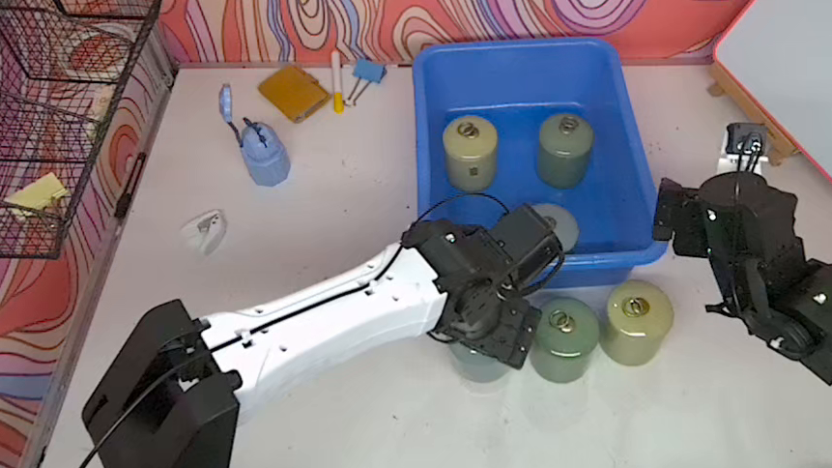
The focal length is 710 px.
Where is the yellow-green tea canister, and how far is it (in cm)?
(639, 312), 83.6 cm
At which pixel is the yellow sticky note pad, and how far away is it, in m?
(297, 95), 1.173 m
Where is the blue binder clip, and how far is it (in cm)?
(366, 72), 120.7 cm
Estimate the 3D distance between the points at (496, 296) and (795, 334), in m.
0.236
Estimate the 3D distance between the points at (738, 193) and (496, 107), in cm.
59.8
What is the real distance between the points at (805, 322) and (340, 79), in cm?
83.9
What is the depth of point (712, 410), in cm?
86.1
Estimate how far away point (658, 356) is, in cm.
90.3
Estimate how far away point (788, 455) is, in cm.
83.0
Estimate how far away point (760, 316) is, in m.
0.577
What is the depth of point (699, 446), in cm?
83.4
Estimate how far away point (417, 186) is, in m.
0.924
